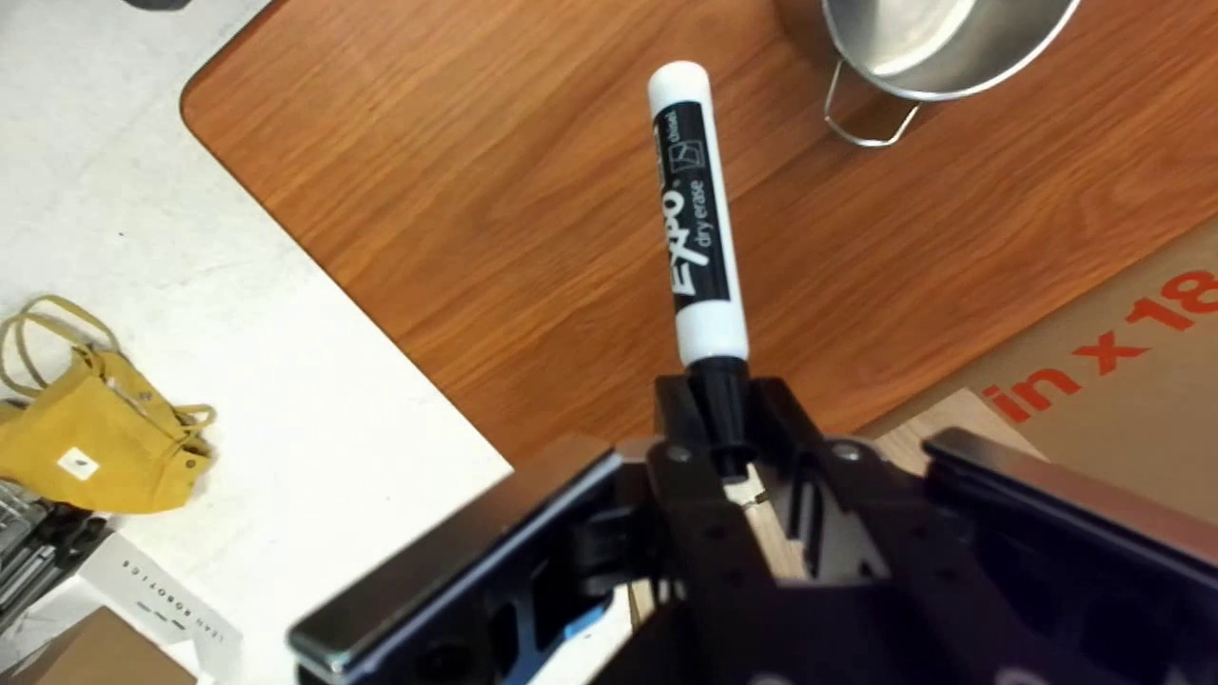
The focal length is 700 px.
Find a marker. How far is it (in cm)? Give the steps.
Position in the image: (712, 336)
Endpoints: (670, 276), (736, 268)
Apparent span = √((736 − 670)² + (276 − 268)²) = 66 px
True span ≈ 1.6 cm
Distance from the camera = focal length × true span ÷ apparent span = 700 × 1.6 ÷ 66 = 17.0 cm
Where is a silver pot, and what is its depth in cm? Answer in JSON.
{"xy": [933, 48], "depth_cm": 30.0}
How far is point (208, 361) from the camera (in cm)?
114.6
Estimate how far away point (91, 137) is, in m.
1.00
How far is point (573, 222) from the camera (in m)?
0.33
